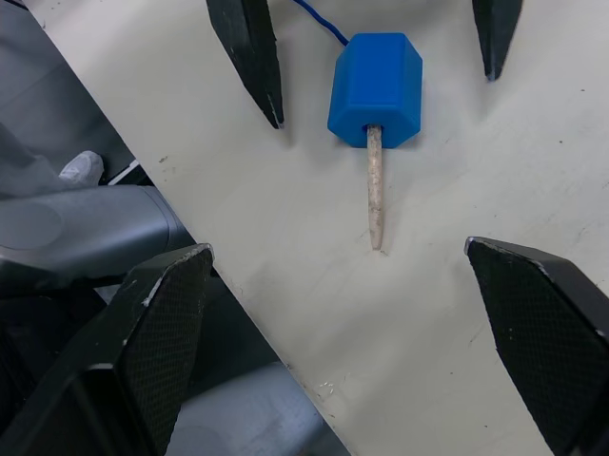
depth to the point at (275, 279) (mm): 137
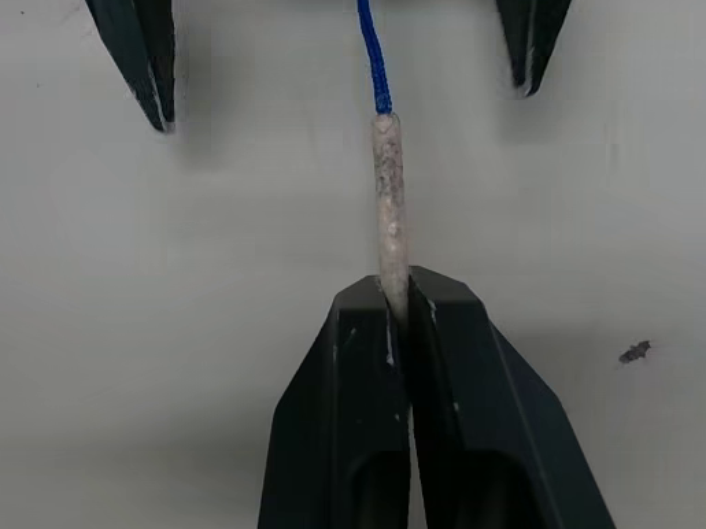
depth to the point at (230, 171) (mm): 121
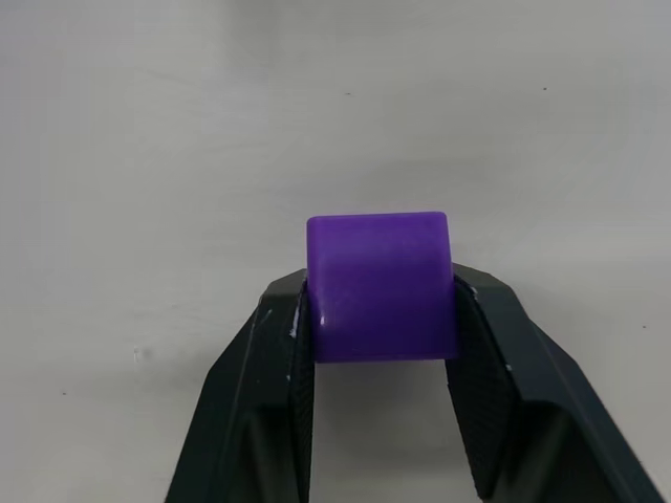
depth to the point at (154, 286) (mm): 103
